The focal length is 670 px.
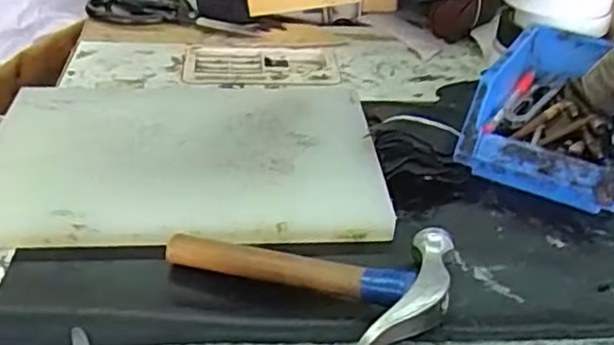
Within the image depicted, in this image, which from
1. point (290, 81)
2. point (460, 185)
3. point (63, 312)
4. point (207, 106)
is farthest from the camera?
point (290, 81)

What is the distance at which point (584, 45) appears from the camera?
56.9 cm

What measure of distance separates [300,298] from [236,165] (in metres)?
0.133

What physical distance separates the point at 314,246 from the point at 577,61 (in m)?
0.293

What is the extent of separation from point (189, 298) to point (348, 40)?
0.395 metres

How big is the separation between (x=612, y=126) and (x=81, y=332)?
1.332 feet

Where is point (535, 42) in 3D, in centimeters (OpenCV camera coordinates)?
(19.7, -11.2, 58.0)

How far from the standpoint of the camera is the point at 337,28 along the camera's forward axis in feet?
2.405

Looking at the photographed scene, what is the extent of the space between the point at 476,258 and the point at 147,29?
16.82 inches

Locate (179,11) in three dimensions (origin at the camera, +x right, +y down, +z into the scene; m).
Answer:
(-0.137, -0.172, 0.726)

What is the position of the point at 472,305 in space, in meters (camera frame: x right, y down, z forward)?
(0.102, 0.082, 0.413)

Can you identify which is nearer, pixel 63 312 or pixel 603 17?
pixel 63 312

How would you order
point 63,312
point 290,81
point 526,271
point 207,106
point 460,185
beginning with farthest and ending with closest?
point 290,81
point 207,106
point 460,185
point 526,271
point 63,312

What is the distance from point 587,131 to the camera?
20.51 inches

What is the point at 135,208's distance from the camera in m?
0.450

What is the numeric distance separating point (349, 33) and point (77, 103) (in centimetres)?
30.2

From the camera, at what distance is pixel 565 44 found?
577mm

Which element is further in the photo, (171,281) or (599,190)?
(599,190)

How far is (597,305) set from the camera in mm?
411

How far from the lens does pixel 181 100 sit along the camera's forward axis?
1.885 ft

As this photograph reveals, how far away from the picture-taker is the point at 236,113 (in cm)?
54.8

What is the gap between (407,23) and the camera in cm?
74.7
